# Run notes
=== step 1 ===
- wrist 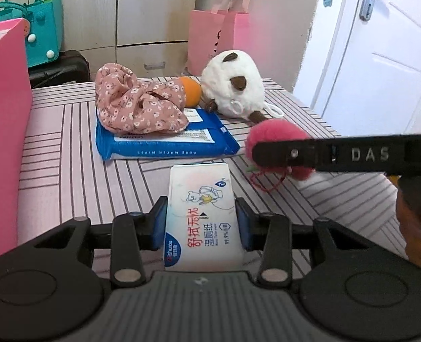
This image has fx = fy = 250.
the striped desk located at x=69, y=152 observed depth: 20.6cm
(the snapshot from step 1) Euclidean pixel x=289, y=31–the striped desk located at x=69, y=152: 58.6cm
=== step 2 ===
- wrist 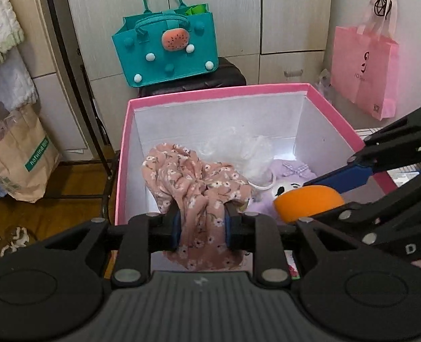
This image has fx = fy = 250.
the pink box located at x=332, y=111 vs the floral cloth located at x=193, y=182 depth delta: 9.0cm
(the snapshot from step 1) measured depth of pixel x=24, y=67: 20.3cm
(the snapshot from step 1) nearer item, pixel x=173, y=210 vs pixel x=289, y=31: pixel x=173, y=210
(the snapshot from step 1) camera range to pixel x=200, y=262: 11.9cm
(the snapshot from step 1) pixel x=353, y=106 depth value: 73.1cm
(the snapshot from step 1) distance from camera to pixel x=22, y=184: 16.6cm
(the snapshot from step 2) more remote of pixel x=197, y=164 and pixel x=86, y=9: pixel x=86, y=9
